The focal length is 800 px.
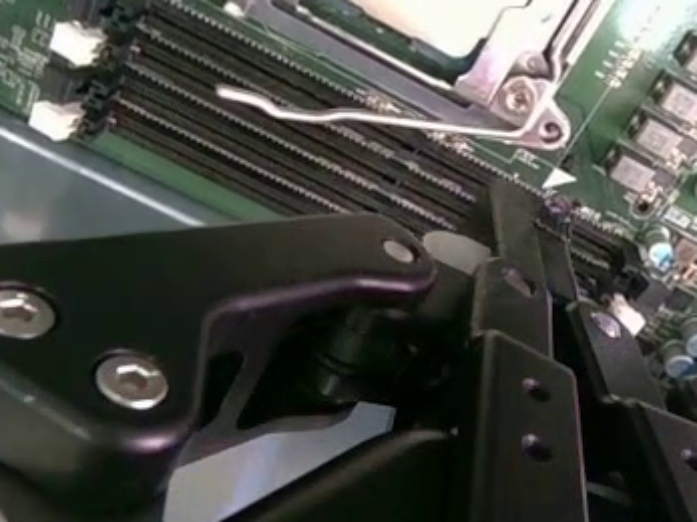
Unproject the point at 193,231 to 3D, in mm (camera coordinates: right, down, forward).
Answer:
(-18, -3, 96)

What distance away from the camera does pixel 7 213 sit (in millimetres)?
197

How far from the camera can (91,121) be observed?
198 millimetres

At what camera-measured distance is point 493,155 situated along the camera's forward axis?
0.199 meters

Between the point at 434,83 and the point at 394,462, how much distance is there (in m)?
0.123

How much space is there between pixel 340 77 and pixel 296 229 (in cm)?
9.9

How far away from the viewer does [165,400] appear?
72 mm

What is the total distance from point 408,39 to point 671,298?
101mm

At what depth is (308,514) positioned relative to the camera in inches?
2.85

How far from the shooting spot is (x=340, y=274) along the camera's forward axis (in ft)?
0.328

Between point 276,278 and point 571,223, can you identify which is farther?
point 571,223

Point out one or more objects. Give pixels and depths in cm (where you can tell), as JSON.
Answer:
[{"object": "long black memory sockets", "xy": [195, 61], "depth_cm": 19.7}, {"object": "thin bent wire locking lever", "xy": [360, 113]}]

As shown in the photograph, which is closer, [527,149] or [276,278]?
[276,278]

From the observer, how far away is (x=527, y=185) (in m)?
0.201

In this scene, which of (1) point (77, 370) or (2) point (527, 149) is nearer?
(1) point (77, 370)

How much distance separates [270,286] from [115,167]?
135 millimetres

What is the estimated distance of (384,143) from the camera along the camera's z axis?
20.1 cm

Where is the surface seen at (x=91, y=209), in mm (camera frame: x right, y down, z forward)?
(-62, -13, 205)
